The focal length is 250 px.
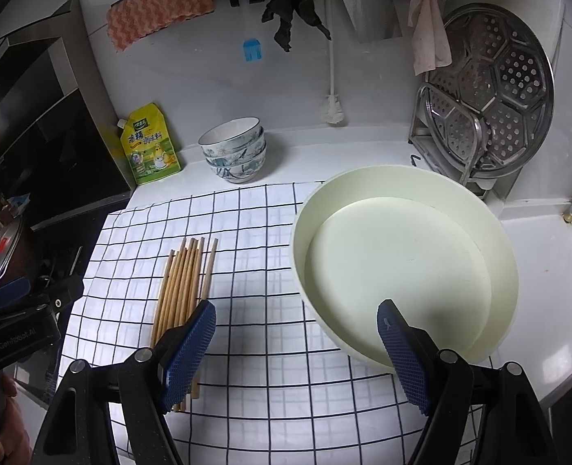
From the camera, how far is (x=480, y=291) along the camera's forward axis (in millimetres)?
248

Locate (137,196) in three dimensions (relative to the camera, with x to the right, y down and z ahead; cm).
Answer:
(-34.3, -8.6, 50.5)

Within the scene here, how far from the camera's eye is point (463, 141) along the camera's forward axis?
0.331 meters

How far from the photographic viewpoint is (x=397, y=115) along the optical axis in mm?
483

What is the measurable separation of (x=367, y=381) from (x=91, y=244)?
57.3 centimetres

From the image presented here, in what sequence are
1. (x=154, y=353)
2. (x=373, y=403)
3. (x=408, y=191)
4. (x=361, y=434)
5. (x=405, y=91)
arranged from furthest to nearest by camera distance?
(x=405, y=91)
(x=408, y=191)
(x=373, y=403)
(x=361, y=434)
(x=154, y=353)

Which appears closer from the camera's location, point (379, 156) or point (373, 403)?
point (373, 403)

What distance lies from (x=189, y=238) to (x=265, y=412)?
28.8 centimetres

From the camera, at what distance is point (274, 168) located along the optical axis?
49.0 centimetres

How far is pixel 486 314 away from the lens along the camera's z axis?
22.8 cm

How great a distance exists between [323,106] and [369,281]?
37.1cm

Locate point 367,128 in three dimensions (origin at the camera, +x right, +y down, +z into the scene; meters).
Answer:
(0.178, -0.233, 0.504)

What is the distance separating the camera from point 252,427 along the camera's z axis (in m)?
0.210

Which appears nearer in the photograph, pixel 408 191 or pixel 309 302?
pixel 309 302

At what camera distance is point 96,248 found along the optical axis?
402 mm

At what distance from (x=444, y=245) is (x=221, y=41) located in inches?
20.16

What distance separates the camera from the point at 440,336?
0.226 m

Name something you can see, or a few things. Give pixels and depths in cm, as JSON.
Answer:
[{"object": "cream basin", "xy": [504, 252], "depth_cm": 23.5}]
